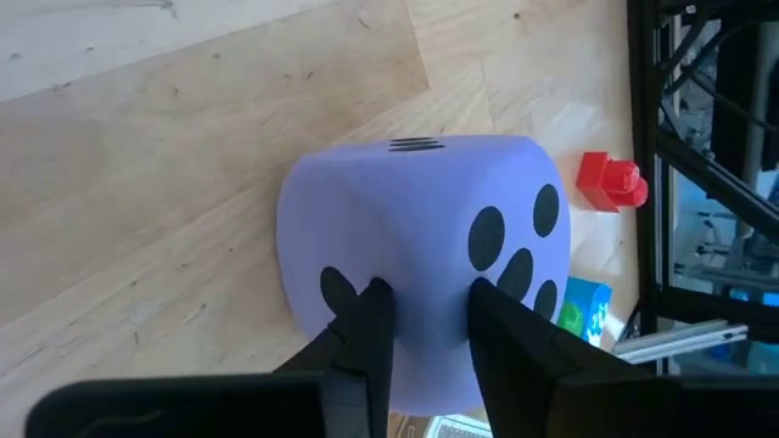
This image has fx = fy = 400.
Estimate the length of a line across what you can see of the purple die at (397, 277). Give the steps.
True size ≈ 9.7 cm
Opposite edges: (283, 284), (568, 268)
Size in the image = √((568 − 283)² + (284 − 268)²) = 285 px
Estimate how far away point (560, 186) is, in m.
0.124
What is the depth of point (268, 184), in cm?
13.1
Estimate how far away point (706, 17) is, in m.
0.362
